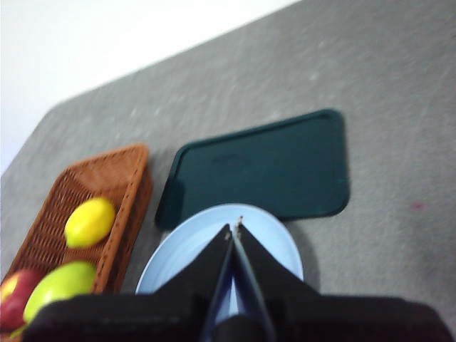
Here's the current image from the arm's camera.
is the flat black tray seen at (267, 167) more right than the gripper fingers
Yes
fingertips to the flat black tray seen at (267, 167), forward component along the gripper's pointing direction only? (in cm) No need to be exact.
29 centimetres
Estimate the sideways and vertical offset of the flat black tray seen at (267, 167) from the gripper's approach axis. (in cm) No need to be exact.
Right 4 centimetres, down 8 centimetres
